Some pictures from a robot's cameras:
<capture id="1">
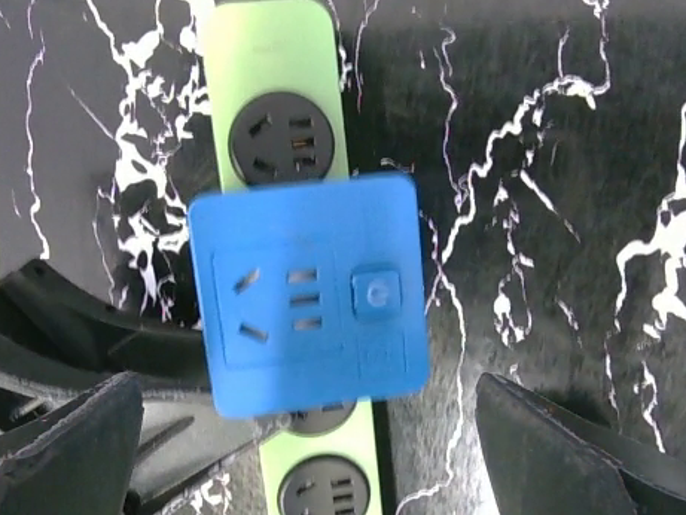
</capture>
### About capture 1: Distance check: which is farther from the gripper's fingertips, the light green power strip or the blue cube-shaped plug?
light green power strip

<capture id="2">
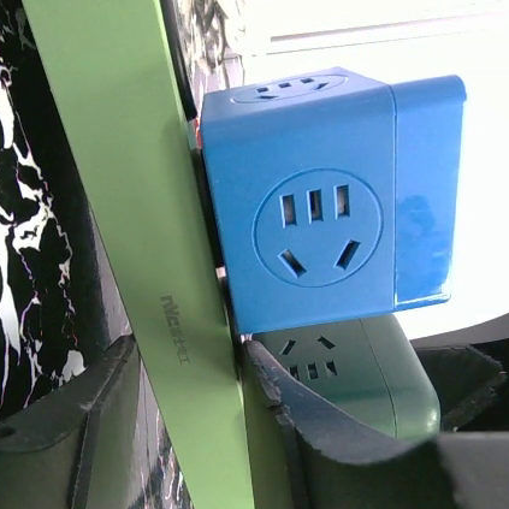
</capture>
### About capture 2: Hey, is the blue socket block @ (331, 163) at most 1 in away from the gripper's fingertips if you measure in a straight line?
no

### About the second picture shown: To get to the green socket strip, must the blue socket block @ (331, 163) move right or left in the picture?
left

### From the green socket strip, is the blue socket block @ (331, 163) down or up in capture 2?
down

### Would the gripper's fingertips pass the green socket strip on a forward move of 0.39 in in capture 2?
no

